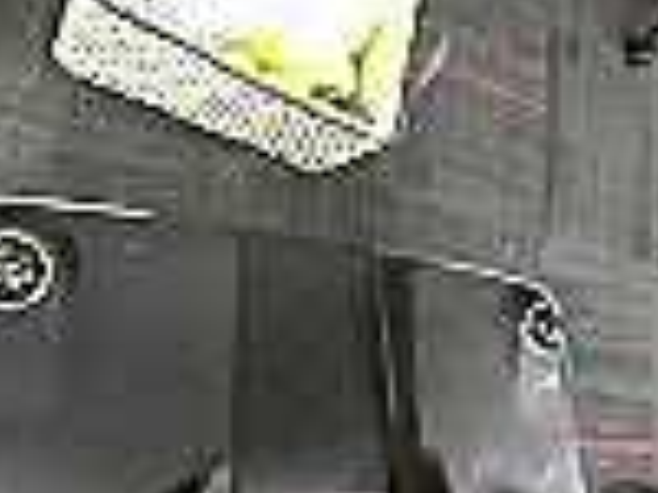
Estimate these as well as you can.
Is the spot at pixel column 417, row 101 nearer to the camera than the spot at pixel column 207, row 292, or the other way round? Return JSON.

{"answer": "spot at pixel column 207, row 292"}

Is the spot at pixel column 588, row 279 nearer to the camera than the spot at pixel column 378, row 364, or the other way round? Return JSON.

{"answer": "spot at pixel column 378, row 364"}

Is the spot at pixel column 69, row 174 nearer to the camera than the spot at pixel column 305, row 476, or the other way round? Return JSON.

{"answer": "spot at pixel column 305, row 476"}

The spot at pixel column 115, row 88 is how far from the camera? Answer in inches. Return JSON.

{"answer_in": 27.8}

